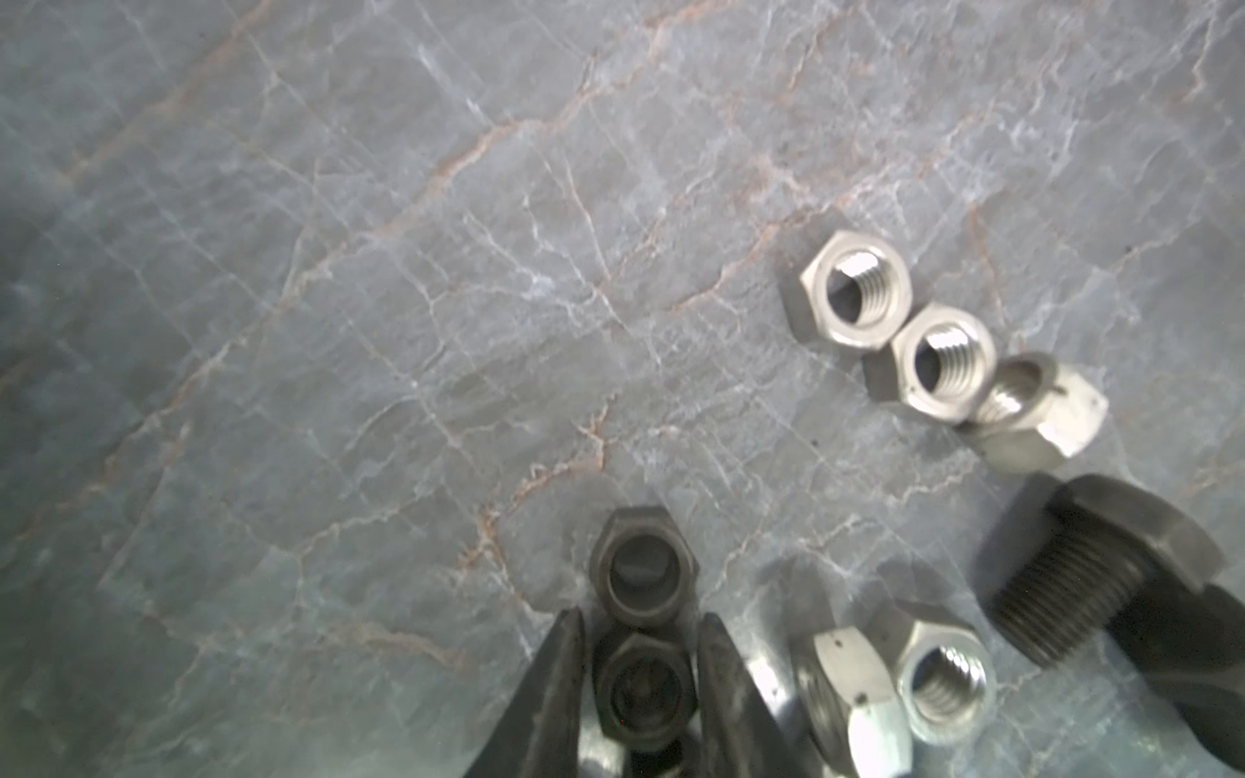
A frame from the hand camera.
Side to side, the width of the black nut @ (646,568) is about 0.020m.
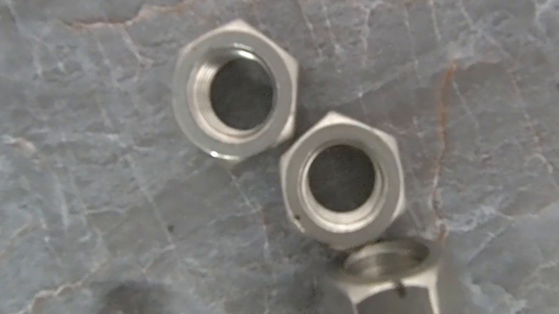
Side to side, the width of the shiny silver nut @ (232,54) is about 0.026m.
